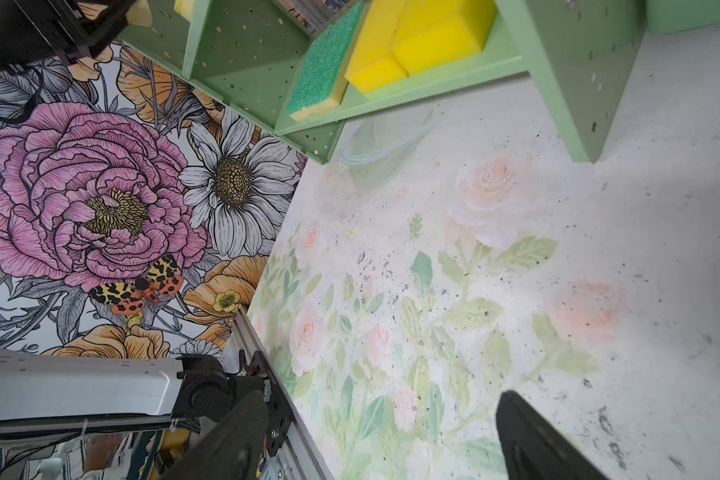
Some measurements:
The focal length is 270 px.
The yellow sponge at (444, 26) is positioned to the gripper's right.
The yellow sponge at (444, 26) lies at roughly 0.174 m from the camera.
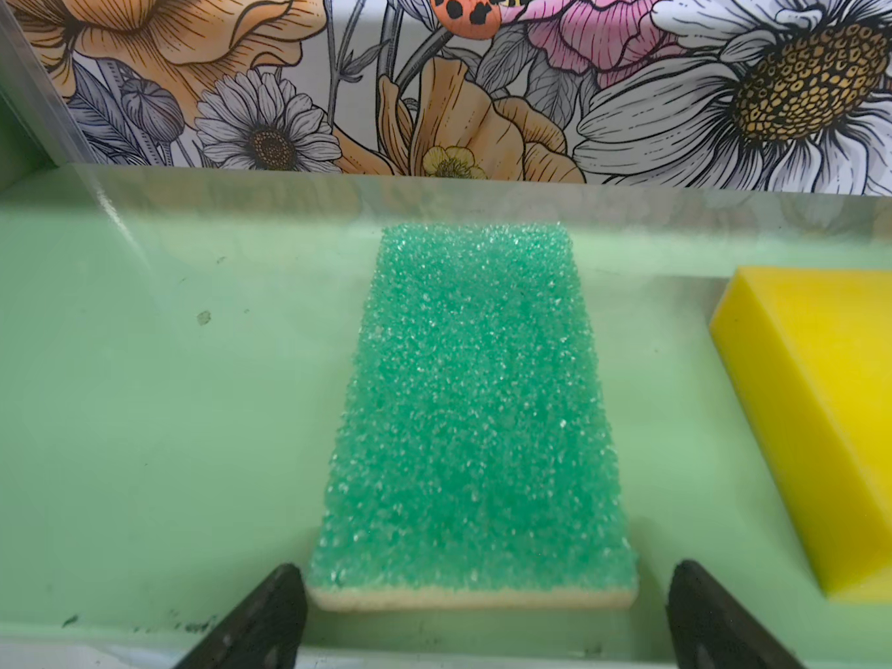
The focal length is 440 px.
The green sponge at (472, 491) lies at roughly 0.097 m from the camera.
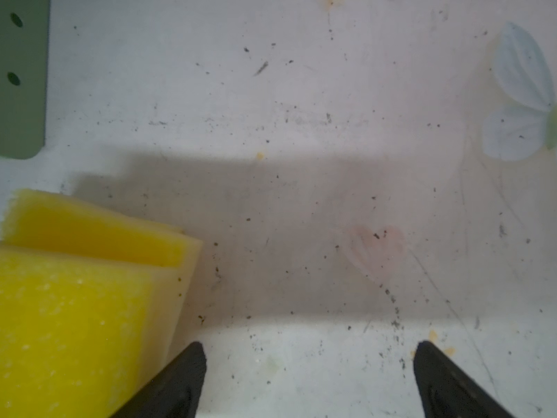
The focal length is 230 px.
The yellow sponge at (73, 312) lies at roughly 0.070 m from the camera.
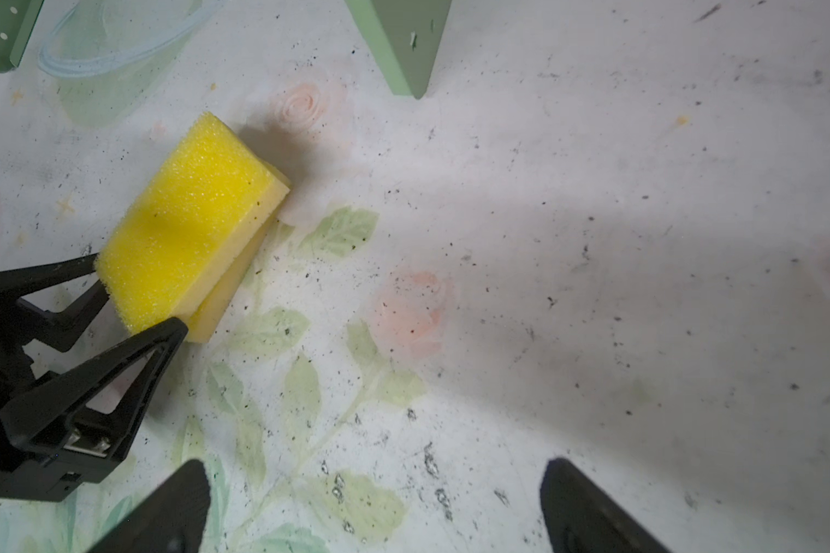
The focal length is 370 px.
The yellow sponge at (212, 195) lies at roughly 0.204 m from the camera.
